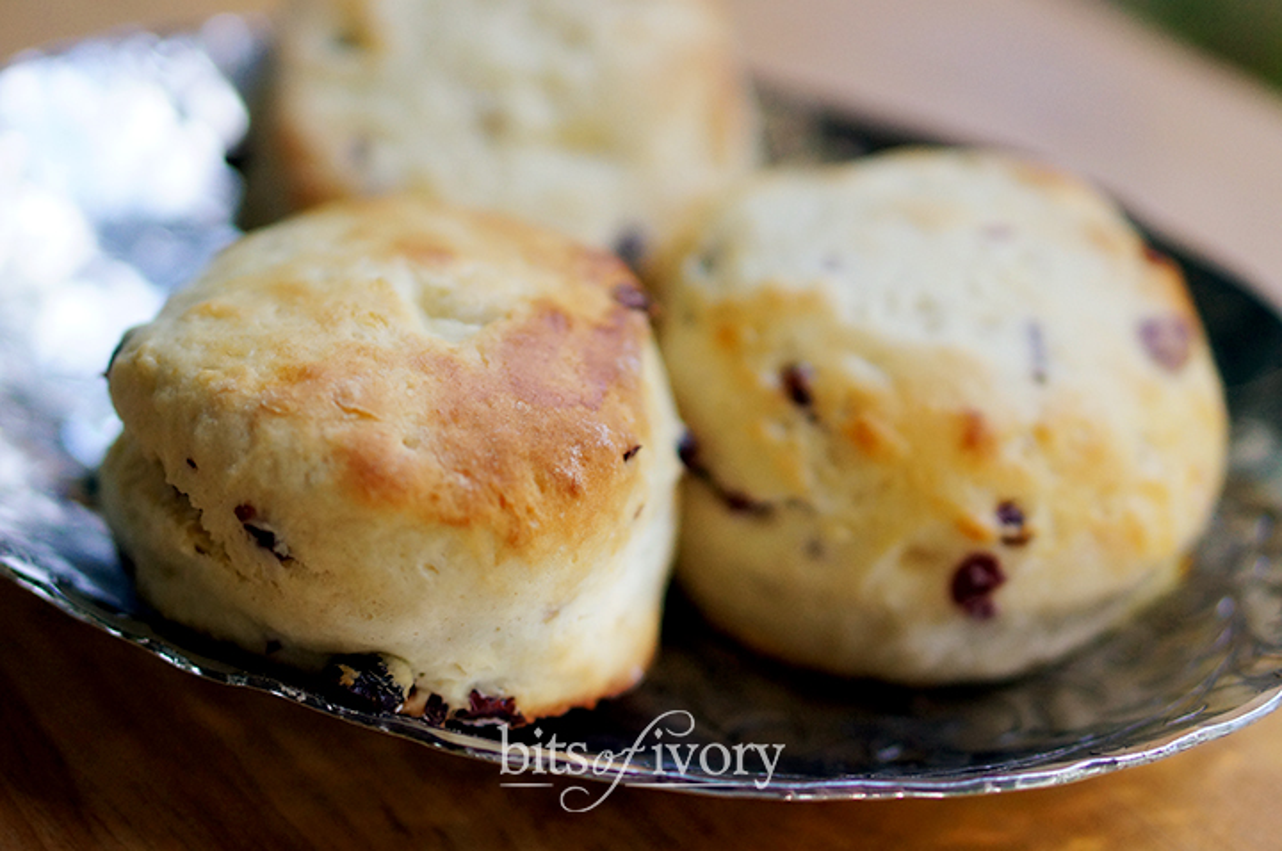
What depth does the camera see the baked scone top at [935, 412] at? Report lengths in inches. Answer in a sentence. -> The camera sees the baked scone top at [935, 412] at a depth of 7.6 in.
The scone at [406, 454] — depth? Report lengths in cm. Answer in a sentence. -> The camera is separated from the scone at [406, 454] by 15.8 cm.
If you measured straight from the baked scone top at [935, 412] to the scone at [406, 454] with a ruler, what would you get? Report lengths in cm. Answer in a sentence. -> The distance from the baked scone top at [935, 412] to the scone at [406, 454] is 6.9 cm.
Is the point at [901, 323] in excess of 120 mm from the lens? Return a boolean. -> True
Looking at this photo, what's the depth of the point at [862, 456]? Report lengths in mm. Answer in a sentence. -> The point at [862, 456] has a depth from the camera of 191 mm.
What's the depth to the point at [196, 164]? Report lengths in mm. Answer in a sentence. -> Looking through the camera, the point at [196, 164] is about 243 mm away.
